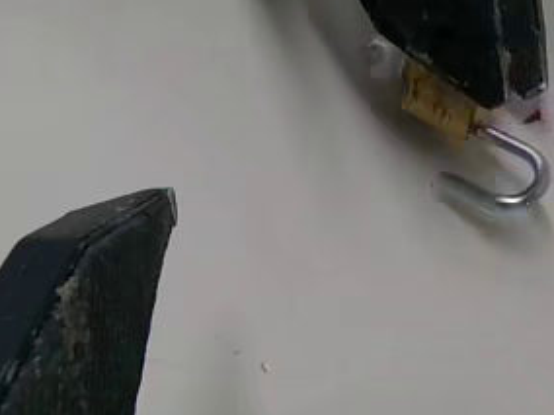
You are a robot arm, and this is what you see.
From the lens, point (106,293) is about 0.082 m away.
Between point (517,61) and point (274,86), the greater distance from the camera belongs to point (274,86).
Of point (199,28) and point (342,392), the lower depth value goes to point (342,392).
Point (274,86) lies at a distance from point (313,94) of about 0.010 m.
Point (313,94) sits 0.201 m from the camera.
